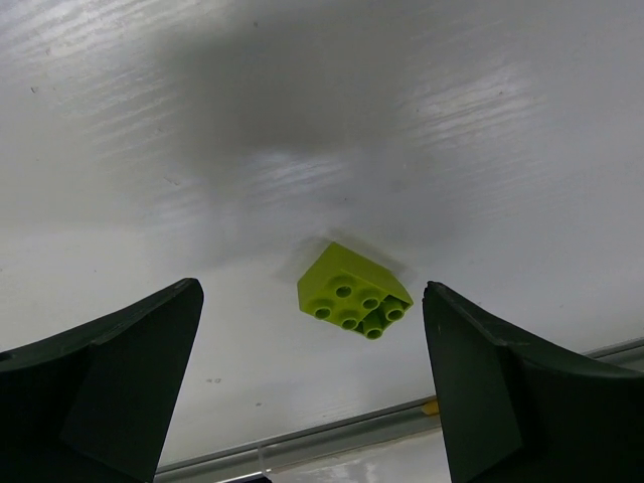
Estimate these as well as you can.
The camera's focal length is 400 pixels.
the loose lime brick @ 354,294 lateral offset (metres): right: 0.021
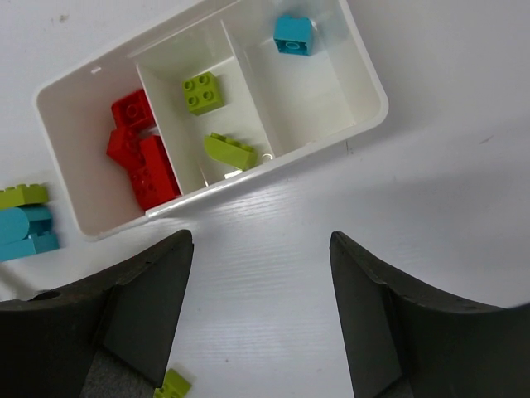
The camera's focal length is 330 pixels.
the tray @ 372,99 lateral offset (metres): right: 0.078
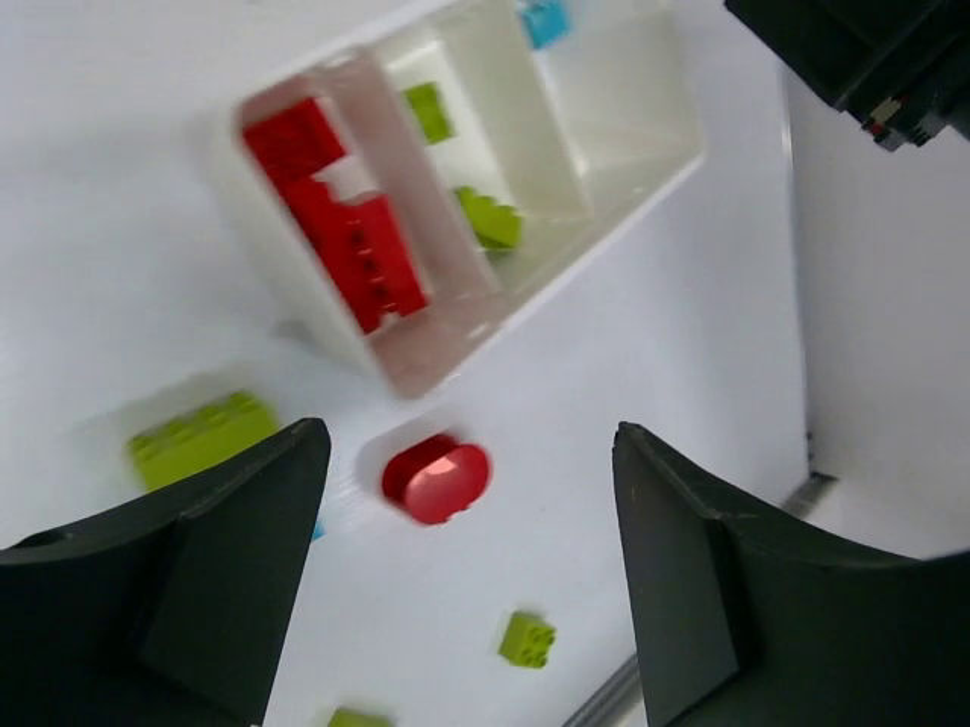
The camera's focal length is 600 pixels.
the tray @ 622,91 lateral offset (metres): right: 0.092
